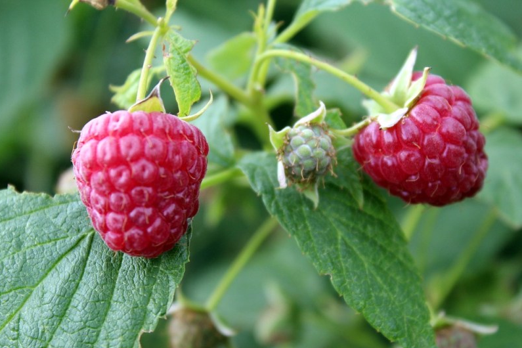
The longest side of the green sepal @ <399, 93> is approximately 12 millimetres.
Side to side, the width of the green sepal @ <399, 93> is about 5 millimetres.
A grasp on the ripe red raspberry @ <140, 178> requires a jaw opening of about 19 millimetres.
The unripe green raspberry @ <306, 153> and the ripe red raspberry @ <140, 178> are 23 millimetres apart.
